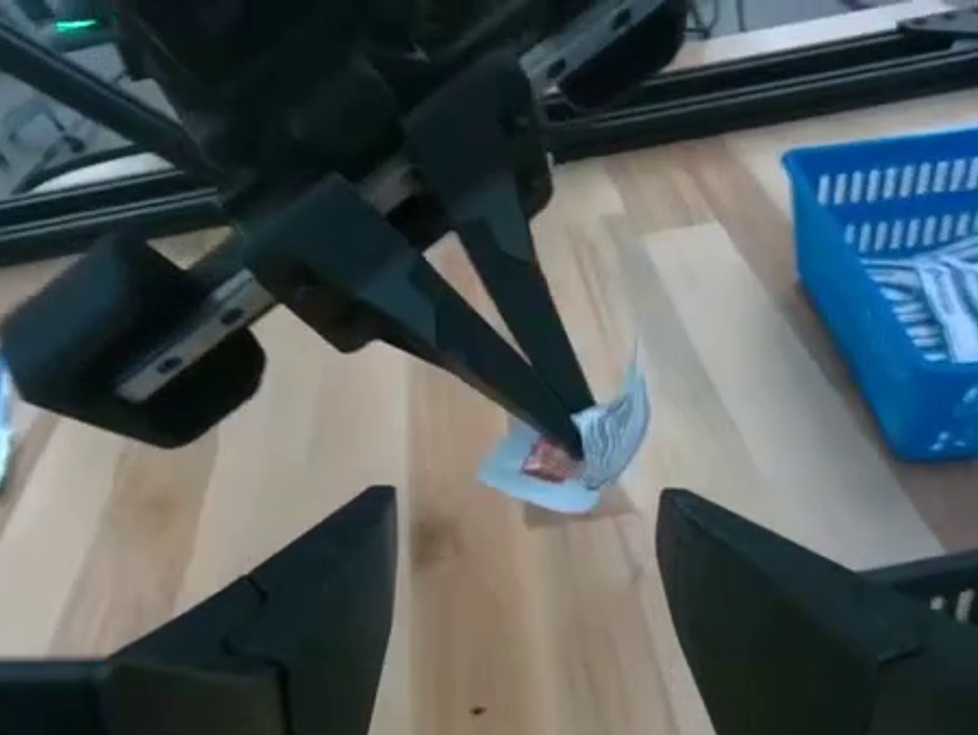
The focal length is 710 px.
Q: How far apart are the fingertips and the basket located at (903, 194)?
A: 29.9 centimetres.
